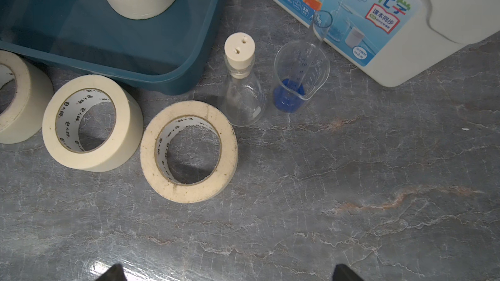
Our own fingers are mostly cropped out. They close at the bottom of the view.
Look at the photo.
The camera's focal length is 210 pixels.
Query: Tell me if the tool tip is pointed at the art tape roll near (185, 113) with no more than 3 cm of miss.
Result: No
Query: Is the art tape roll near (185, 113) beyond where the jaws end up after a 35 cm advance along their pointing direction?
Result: No
